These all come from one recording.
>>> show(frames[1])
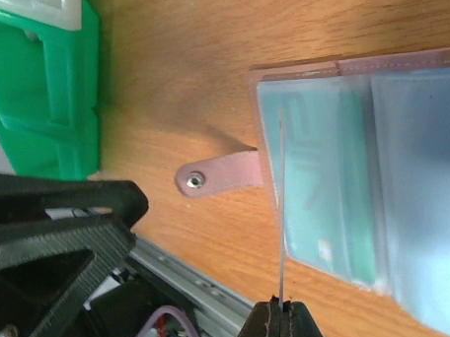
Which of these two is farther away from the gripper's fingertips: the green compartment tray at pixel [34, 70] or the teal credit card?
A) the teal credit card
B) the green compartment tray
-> B
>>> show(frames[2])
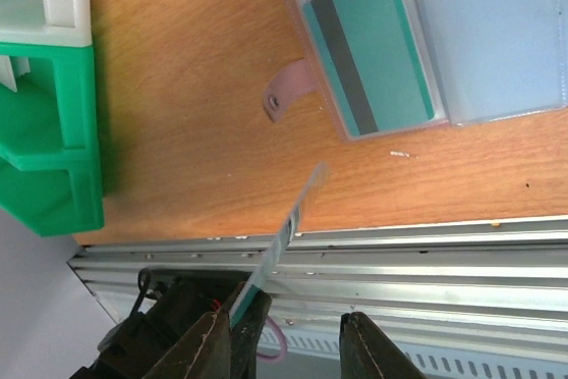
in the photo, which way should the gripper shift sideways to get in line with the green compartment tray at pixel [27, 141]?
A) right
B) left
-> B
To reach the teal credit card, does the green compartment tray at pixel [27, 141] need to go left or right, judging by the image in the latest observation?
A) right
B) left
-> A
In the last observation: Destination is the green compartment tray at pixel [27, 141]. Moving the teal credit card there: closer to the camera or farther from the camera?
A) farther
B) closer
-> A
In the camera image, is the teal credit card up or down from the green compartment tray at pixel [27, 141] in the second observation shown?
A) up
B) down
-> A
